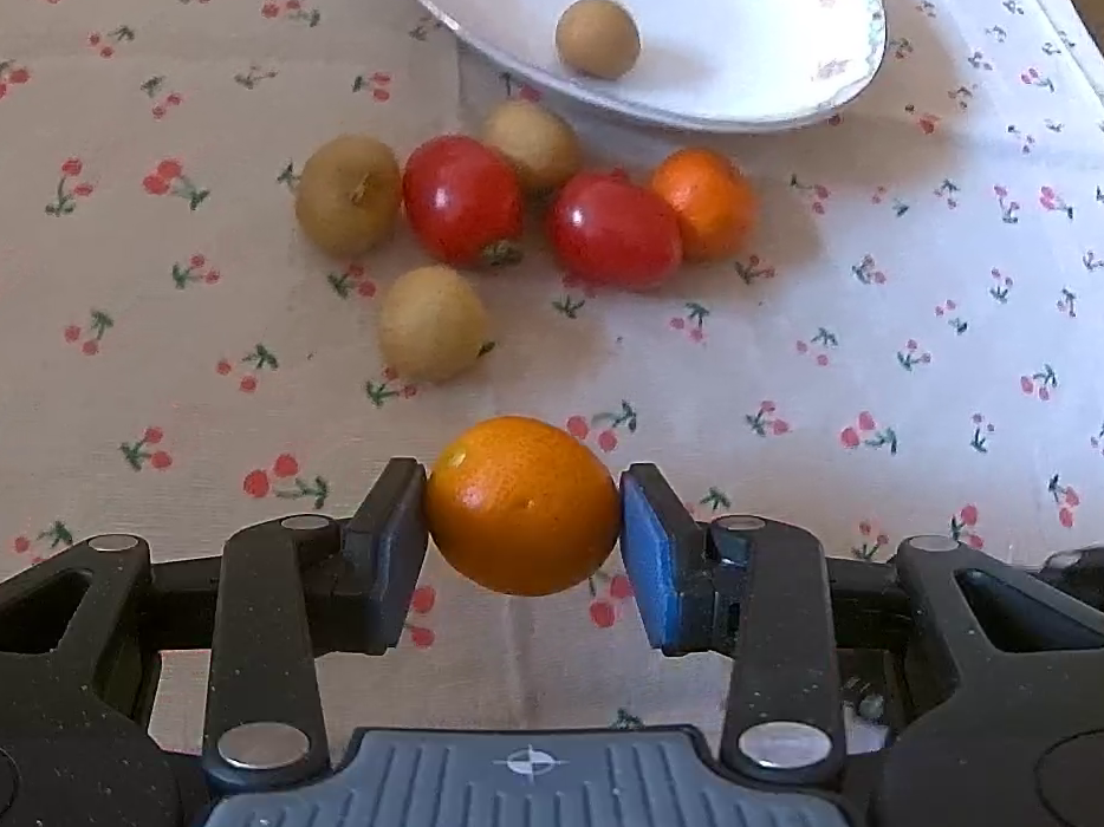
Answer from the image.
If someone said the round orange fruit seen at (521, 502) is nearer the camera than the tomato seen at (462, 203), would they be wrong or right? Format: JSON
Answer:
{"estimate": "right"}
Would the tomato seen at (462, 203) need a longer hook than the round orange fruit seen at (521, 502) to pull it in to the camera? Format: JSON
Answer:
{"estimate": "yes"}
